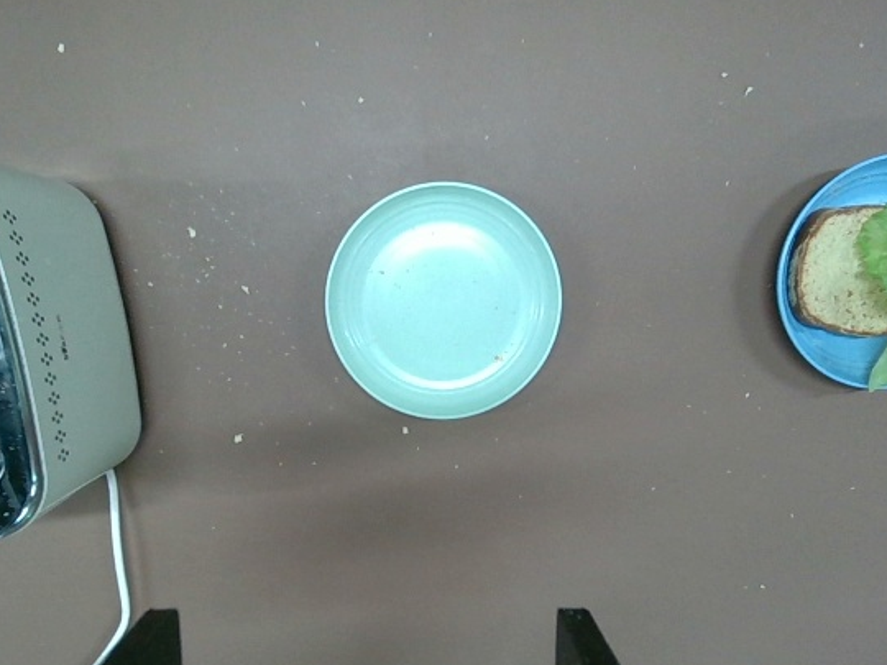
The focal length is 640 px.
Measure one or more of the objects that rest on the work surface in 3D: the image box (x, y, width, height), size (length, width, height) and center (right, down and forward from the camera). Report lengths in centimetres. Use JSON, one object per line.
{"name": "blue plate", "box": [325, 182, 237, 237], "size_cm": [19.4, 19.2, 2.1], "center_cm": [0.0, -2.5, 55.0]}

